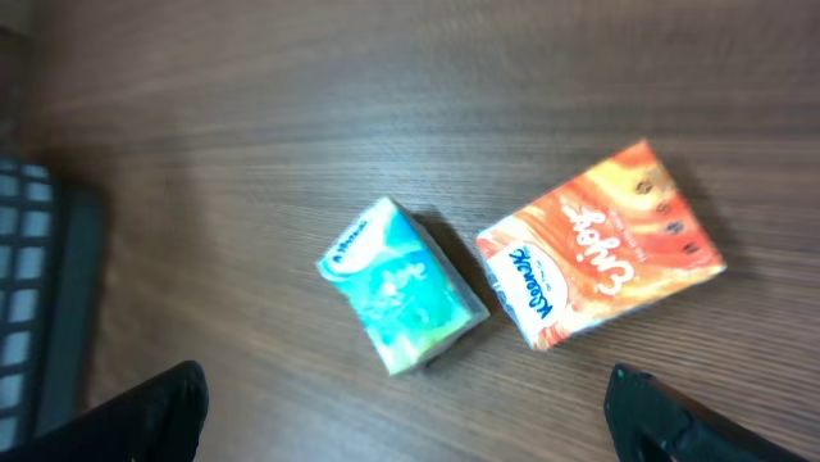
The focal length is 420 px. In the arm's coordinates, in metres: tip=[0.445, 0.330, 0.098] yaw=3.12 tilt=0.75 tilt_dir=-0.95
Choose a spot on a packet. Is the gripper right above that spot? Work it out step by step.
Packet: pixel (605, 245)
Where the gripper would land: (523, 338)
Gap right in the image ≈ 0.039 m
Gap up in the image ≈ 0.037 m
Image right, in the arm's axes = (cos(yaw), sin(yaw)) = (cos(3.12), sin(3.12)) = (-1.000, 0.022)
Image up, in the arm's axes = (-sin(yaw), cos(yaw)) = (-0.022, -1.000)
Move = gap right × image right + gap up × image up = 0.039 × (-1.000, 0.022) + 0.037 × (-0.022, -1.000) = (-0.040, -0.036) m
Goal = tip + move = (0.445, 0.330) + (-0.040, -0.036) = (0.405, 0.294) m
Length of the move = √((-0.040)² + (-0.036)²) = 0.054 m
Lined up (within 0.02 m)? 0.054 ≥ 0.02, so no
